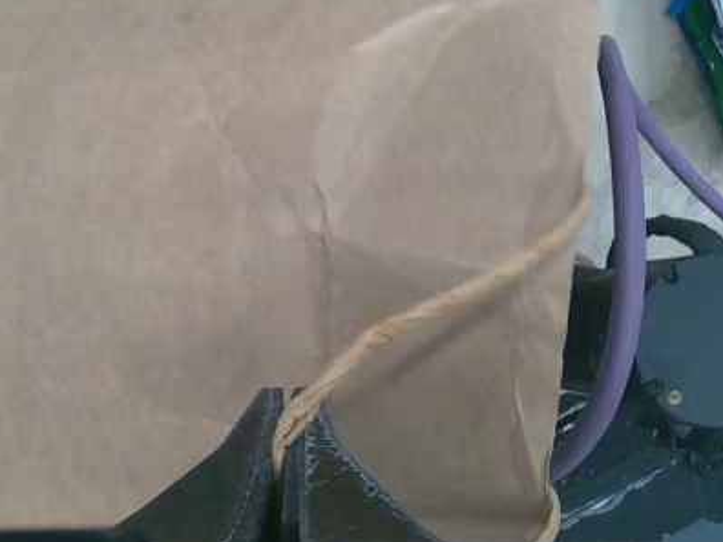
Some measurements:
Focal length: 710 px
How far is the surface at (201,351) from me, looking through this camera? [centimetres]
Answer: 20.6 centimetres, roughly.
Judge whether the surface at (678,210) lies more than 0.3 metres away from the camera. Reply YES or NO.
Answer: YES
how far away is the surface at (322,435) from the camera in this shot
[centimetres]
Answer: It's about 11.2 centimetres away.
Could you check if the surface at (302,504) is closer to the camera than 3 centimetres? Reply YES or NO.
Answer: NO
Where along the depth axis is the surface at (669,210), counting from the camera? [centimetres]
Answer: Maybe 53.1 centimetres.
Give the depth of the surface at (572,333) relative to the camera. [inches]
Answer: Approximately 10.5 inches.
